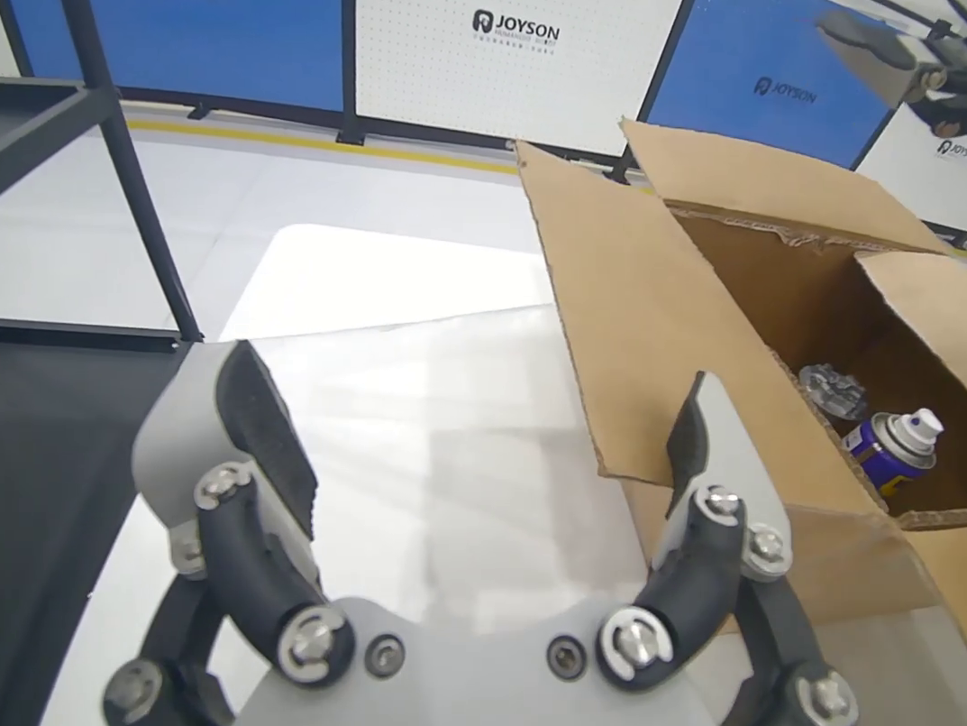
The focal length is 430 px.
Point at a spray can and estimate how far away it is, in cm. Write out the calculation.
Location: (901, 441)
Edges: (876, 413), (922, 474)
Span in the image = √((922 − 876)² + (474 − 413)²) = 76 px
Actual span ≈ 4.4 cm
Depth = focal length × actual span ÷ span in the image = 430 × 4.4 ÷ 76 = 24.9 cm
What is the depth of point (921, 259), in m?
0.331
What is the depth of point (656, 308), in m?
0.183
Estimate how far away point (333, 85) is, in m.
2.005
